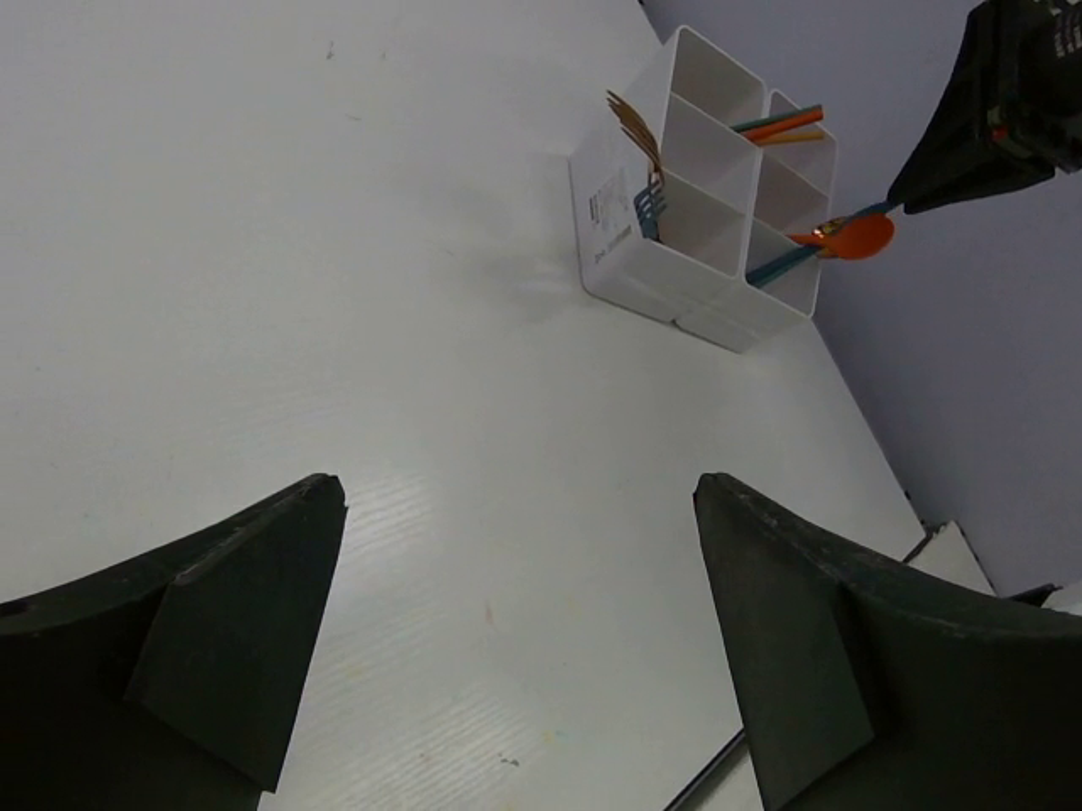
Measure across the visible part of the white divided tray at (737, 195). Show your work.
Real span ≈ 22.3 cm
Edges: (595, 128), (818, 287)
Span in the image = √((818 - 595)² + (287 - 128)²) = 274 px
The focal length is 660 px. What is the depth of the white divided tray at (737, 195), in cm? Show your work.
Distance = focal length · real span / span in the image = 660 · 22.3 / 274 = 53.7 cm
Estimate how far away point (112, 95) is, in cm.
33.0
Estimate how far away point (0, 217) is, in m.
0.277
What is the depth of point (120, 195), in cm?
31.1
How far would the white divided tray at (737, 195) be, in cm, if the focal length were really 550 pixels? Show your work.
Distance = focal length · real span / span in the image = 550 · 22.3 / 274 = 44.8 cm
